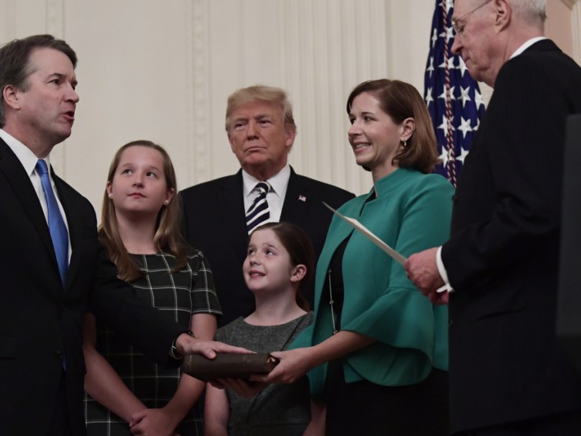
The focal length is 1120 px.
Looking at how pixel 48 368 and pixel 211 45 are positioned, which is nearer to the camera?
pixel 48 368

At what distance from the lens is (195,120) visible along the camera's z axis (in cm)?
612

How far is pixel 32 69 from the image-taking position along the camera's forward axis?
3228 millimetres

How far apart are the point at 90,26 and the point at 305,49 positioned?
3.98ft

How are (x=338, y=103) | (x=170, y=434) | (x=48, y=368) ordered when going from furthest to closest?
(x=338, y=103) → (x=170, y=434) → (x=48, y=368)

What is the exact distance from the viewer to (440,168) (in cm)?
533

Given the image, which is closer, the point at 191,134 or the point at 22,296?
the point at 22,296

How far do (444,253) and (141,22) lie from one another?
161 inches

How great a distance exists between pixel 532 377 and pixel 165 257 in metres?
1.60

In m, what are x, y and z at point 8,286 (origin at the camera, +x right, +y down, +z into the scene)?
(-0.72, 0.17, 2.84)

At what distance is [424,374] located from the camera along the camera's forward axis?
3191 mm

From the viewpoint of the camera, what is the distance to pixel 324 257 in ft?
11.3

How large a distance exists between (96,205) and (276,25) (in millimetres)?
1405

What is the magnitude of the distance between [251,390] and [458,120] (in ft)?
8.27

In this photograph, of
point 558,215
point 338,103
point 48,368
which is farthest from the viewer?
point 338,103

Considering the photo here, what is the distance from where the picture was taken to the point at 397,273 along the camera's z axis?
128 inches

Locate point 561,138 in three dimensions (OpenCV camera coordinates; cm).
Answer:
(59, -17, 245)

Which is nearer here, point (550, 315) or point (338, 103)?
point (550, 315)

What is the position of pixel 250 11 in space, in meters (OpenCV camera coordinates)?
(-0.22, -1.15, 6.25)

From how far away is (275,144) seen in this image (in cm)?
438

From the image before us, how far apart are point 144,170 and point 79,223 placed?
2.08 feet

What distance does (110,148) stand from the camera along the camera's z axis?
239 inches

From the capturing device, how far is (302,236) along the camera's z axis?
374 centimetres
